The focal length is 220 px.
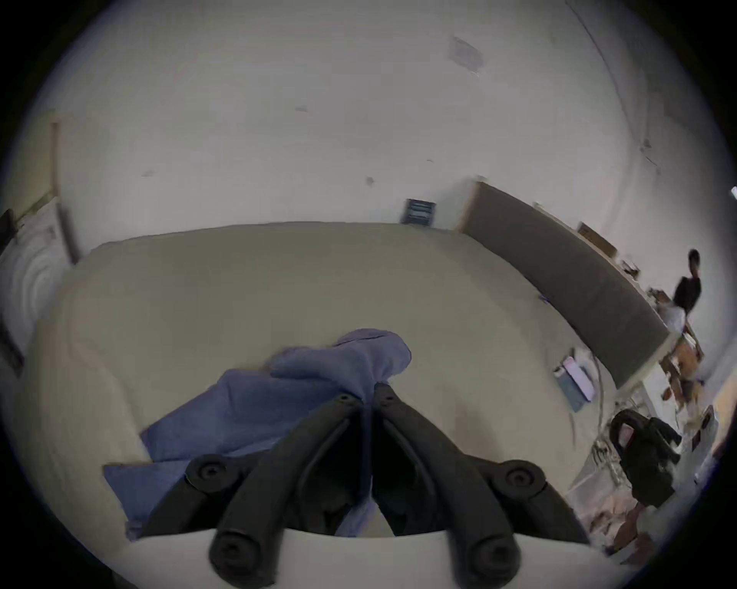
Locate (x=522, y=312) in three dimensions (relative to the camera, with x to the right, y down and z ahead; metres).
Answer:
(0.495, 0.055, 0.592)

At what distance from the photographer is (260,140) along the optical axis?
0.606 m

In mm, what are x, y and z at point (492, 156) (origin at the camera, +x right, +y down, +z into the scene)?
(713, -804, 956)

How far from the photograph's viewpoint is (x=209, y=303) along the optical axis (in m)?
0.403

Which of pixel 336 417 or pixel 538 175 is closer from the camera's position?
pixel 336 417

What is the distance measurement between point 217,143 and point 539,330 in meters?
1.277

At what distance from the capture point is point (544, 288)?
2.218ft

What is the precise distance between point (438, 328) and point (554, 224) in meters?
0.690

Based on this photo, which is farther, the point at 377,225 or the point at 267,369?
the point at 377,225

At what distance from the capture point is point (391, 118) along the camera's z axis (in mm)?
706

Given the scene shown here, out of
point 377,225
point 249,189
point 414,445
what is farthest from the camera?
point 377,225

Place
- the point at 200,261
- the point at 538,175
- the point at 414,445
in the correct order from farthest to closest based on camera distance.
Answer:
the point at 538,175
the point at 200,261
the point at 414,445

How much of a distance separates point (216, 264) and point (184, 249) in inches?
7.94

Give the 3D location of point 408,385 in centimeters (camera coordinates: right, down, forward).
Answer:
(7.1, 16.0, 36.3)

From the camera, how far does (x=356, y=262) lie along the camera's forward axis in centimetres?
64.5

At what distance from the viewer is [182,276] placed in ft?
1.482

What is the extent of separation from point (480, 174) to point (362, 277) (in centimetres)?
101.8

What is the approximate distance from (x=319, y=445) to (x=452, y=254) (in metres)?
0.870

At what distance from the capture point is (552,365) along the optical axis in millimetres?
442

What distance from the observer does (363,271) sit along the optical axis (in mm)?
615

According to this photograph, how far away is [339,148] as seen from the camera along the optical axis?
2.419ft

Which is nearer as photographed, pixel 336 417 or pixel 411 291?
pixel 336 417

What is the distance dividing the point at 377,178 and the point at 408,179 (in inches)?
6.28
